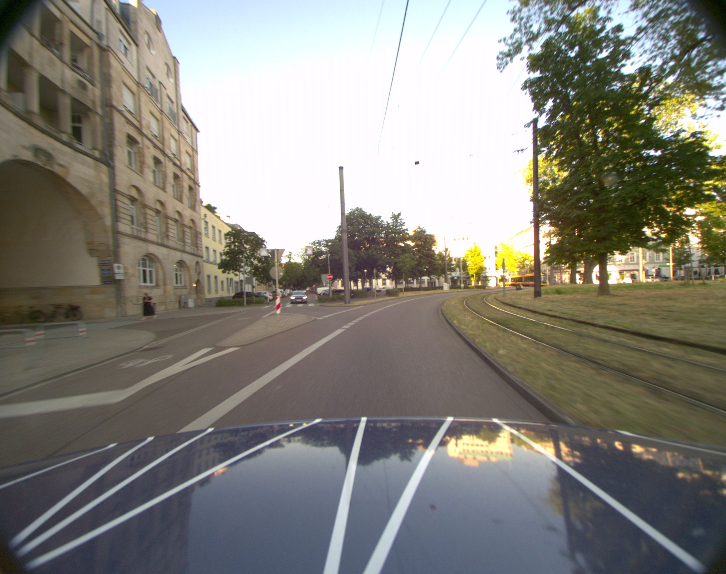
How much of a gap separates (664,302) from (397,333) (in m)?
11.0

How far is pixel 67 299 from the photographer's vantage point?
15.5 m

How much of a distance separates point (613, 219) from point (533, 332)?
973 cm

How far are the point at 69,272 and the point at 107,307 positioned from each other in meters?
2.86

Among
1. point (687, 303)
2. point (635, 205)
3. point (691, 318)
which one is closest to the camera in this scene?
point (691, 318)

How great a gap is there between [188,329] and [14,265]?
527 inches

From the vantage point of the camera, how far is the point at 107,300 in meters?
15.9

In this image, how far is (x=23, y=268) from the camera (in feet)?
49.4

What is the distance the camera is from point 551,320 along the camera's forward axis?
9616mm

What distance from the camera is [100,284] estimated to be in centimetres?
1583

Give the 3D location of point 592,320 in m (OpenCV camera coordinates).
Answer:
(7.18, 0.97, 8.03)

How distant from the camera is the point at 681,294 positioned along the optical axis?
39.7ft

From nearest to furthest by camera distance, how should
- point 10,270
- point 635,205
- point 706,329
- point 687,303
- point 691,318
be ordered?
point 706,329 → point 691,318 → point 687,303 → point 635,205 → point 10,270

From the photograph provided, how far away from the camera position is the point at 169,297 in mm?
21575

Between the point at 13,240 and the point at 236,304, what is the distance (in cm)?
1488

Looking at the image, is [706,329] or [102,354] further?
[102,354]

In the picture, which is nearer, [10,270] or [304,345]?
[304,345]

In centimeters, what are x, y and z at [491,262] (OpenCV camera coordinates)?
(3619, -775, 7281)

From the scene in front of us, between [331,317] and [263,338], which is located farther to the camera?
[331,317]

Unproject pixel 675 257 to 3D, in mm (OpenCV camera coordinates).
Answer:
(66415, -6842, 54389)

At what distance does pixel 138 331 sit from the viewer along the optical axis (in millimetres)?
11305

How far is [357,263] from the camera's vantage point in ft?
118

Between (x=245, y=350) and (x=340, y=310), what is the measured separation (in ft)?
34.4
